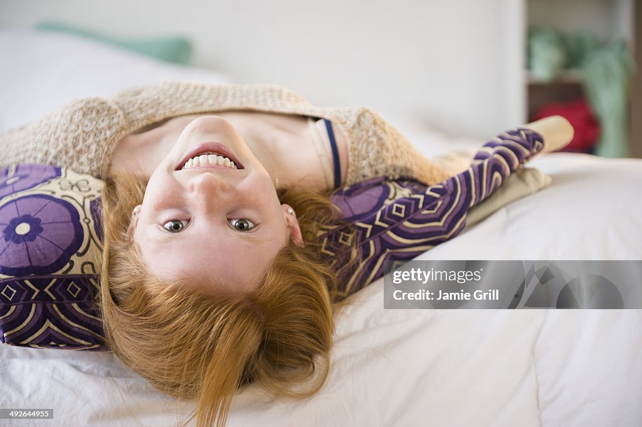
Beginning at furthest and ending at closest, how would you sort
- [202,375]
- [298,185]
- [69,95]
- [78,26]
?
[78,26] → [69,95] → [298,185] → [202,375]

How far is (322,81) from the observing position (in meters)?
2.51

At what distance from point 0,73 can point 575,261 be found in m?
1.86

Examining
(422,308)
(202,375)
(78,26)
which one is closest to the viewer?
(202,375)

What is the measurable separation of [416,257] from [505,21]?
2.00 m

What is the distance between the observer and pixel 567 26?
265 centimetres

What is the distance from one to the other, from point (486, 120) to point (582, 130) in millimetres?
431

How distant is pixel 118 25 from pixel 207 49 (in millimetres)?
380

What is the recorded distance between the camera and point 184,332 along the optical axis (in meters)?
0.74

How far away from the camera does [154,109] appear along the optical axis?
1.11 metres

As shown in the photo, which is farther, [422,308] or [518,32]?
[518,32]

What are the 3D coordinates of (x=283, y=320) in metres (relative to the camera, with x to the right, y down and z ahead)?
(-0.05, 0.16, 0.80)

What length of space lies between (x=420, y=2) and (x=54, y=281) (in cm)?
221

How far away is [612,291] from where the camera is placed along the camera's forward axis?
842 mm

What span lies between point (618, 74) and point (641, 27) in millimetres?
404

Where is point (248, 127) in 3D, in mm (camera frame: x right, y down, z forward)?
(-149, -177, 1113)

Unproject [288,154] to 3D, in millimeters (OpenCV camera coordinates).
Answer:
(-65, -118, 1083)

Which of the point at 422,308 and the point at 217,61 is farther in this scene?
the point at 217,61

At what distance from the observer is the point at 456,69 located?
261 cm

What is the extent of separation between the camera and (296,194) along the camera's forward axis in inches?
39.5

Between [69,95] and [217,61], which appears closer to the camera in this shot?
[69,95]

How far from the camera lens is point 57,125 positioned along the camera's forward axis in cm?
103

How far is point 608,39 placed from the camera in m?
2.67
